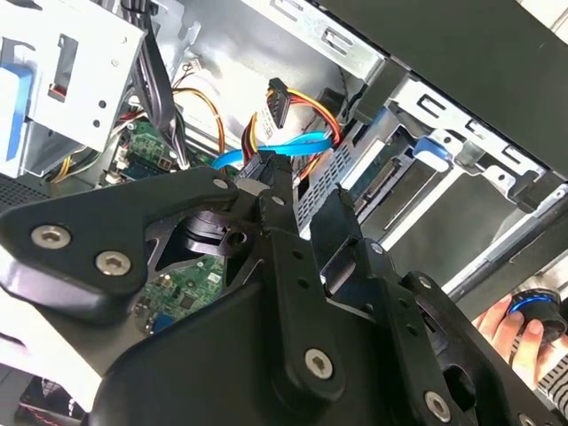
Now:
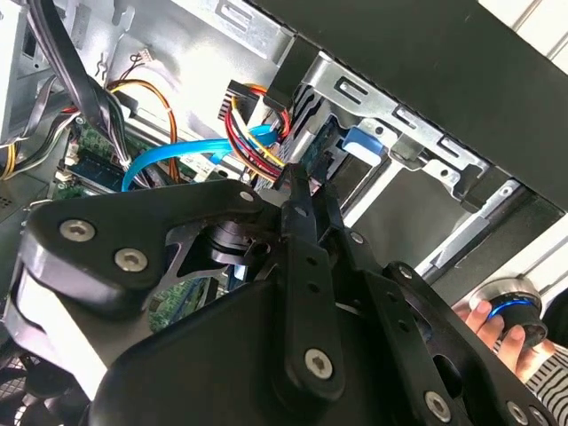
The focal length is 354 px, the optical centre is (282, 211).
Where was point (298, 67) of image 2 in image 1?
[387, 85]
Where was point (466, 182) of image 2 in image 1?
[521, 185]
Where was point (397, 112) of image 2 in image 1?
[469, 124]
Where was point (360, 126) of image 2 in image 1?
[431, 136]
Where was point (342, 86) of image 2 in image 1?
[423, 102]
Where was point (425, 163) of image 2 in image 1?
[482, 169]
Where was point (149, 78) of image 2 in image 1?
[199, 86]
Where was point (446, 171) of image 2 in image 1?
[503, 176]
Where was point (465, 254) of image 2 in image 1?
[518, 250]
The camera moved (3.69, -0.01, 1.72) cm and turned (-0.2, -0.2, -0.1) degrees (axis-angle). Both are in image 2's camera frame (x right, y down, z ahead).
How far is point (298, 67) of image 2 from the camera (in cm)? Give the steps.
Match in image 1: (387, 85)
Lens distortion: small
Without the rotation = (387, 85) rotated by (0.2, 0.2, 0.1) degrees = (389, 84)
Disparity in x = 389 − 298 = 91 px
Pixels from centre = 389 − 282 = 107 px
Depth = (focal length × move right − pixels from centre × move ahead) / disparity = (354 × 3.69 − 107 × 1.72) / 91 = (1306.26 − 184.04) / 91 = 1122.22 / 91 = 12.3 cm
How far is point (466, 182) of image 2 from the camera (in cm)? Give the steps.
Match in image 1: (521, 185)
Lens distortion: small
Without the rotation = (521, 185) rotated by (0.2, 0.2, 0.1) degrees = (523, 184)
Disparity in x = 523 − 466 = 57 px
Pixels from centre = 523 − 282 = 241 px
Depth = (focal length × move right − pixels from centre × move ahead) / disparity = (354 × 3.69 − 241 × 1.72) / 57 = (1306.26 − 414.52) / 57 = 891.74 / 57 = 15.6 cm
